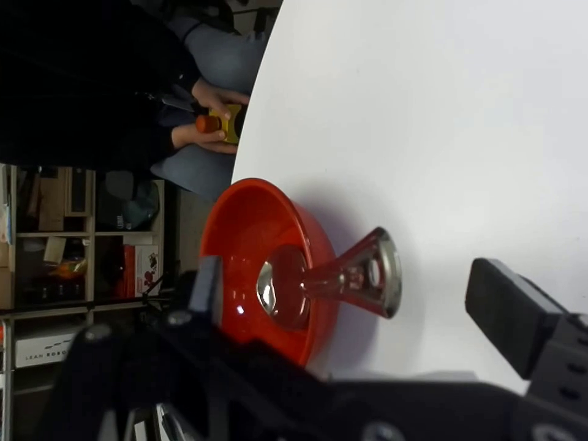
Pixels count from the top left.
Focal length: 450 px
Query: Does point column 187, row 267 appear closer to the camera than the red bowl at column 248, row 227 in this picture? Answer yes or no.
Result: No
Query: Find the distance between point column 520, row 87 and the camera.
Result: It's 0.240 m away.
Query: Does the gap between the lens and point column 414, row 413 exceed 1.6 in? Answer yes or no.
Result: Yes
